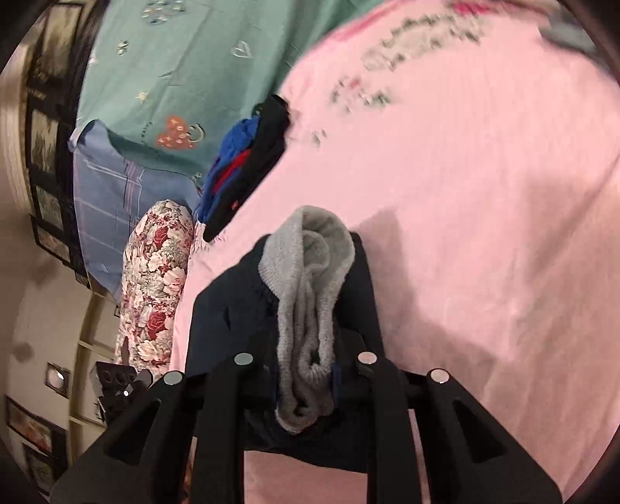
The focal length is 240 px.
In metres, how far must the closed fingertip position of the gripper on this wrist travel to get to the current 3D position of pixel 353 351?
0.05

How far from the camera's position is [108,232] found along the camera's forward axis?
0.93 metres

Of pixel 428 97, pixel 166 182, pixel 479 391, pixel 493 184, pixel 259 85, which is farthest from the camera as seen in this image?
pixel 166 182

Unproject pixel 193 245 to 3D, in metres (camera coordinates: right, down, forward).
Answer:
(-0.346, -0.023, 0.669)

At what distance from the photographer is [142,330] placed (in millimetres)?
525

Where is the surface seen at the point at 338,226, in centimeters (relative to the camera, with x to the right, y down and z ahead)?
(1.6, -1.4, 12.4)

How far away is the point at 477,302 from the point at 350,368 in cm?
6.8

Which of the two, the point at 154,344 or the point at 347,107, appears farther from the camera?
the point at 154,344

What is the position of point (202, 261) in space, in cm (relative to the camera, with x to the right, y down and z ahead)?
(-25.5, 2.1, 54.3)

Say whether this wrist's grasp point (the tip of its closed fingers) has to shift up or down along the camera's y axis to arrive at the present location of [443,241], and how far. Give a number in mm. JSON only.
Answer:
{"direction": "up", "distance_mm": 43}

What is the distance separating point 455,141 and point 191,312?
1.847ft

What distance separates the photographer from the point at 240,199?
439 millimetres

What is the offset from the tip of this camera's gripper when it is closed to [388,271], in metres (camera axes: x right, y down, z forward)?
(0.049, -0.024, 0.012)

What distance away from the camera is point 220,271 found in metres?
0.41

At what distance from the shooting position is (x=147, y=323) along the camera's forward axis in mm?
536

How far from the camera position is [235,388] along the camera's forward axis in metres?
0.06

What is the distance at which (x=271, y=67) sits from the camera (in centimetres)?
44.2

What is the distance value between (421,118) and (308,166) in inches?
6.30

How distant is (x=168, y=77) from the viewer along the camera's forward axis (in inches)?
16.68

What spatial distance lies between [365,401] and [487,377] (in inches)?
2.30

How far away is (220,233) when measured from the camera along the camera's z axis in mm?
481

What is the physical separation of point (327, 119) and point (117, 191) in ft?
3.01

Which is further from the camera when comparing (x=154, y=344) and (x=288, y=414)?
(x=154, y=344)

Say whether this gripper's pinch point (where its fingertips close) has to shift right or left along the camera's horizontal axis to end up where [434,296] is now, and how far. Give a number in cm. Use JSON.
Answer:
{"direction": "right", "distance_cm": 6.5}

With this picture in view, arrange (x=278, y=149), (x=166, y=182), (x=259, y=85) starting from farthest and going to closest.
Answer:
(x=166, y=182) > (x=259, y=85) > (x=278, y=149)

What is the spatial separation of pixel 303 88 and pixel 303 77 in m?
0.04

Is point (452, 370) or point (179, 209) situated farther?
point (179, 209)
